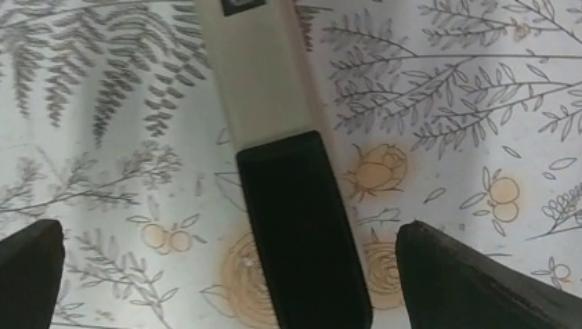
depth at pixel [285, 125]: 17.0 cm
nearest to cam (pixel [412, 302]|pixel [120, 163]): pixel [412, 302]
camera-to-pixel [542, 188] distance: 22.1 cm
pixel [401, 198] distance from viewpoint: 22.2 cm
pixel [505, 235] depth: 22.4 cm
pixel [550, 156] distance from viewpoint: 22.0 cm
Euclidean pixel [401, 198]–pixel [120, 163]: 10.5 cm
